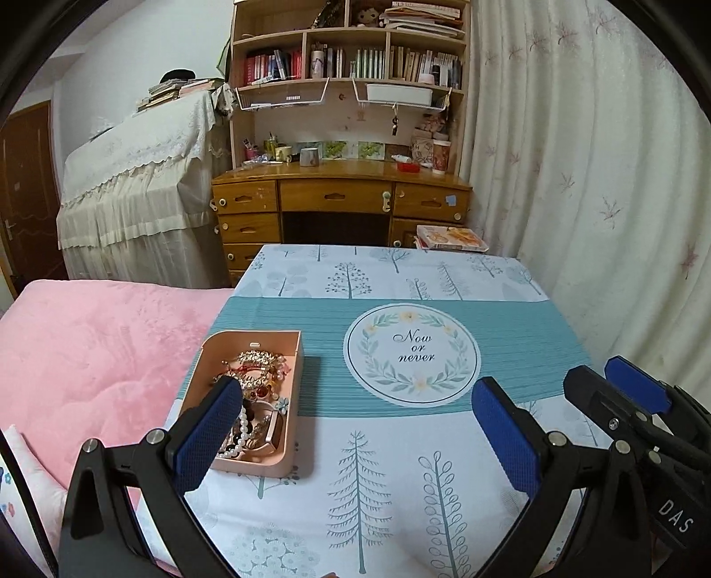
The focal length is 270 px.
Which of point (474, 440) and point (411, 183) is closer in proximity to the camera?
point (474, 440)

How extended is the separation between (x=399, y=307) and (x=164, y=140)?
142.1cm

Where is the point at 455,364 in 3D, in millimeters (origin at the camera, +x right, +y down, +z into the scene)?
(144, 89, 362)

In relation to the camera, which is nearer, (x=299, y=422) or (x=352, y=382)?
(x=299, y=422)

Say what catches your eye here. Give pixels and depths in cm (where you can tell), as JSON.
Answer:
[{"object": "tree-print cloth", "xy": [378, 480], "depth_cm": 23.5}, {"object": "wooden desk", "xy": [342, 200], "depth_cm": 111.0}, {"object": "curtain", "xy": [600, 200]}, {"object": "peach tray", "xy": [291, 365]}, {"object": "pink bed", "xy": [89, 356]}]

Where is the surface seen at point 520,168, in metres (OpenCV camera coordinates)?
(0.544, -0.434, 0.693)

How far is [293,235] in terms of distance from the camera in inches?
48.82

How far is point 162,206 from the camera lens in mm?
1020

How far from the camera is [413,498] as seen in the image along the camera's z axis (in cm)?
21.7

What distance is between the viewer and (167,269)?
1231mm

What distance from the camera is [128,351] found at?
0.495 meters

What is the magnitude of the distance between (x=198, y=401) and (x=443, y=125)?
1588 mm

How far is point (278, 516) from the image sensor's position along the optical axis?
198 mm

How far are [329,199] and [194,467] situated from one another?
1.157 metres

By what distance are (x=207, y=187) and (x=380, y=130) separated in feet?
3.283

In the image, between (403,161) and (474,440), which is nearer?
(474,440)

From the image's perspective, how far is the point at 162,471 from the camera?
0.050m

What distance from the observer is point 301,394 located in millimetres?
320
